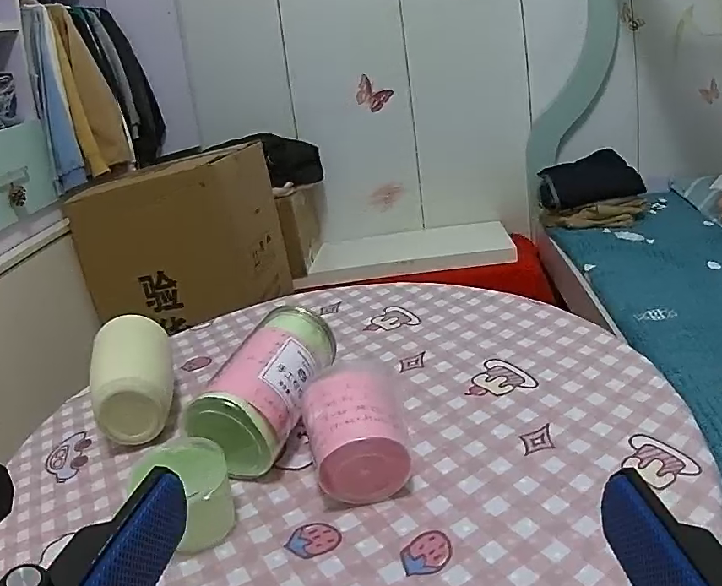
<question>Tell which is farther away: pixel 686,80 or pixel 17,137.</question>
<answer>pixel 686,80</answer>
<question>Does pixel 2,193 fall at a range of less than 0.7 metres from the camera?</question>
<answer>no</answer>
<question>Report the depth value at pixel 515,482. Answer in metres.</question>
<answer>~0.289 metres</answer>
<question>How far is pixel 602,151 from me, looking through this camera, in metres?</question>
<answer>~1.523 metres</answer>
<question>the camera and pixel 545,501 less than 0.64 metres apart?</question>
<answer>yes</answer>
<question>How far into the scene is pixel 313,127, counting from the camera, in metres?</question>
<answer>~1.705 metres</answer>
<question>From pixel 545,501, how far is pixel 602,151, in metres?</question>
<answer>~1.538 metres</answer>
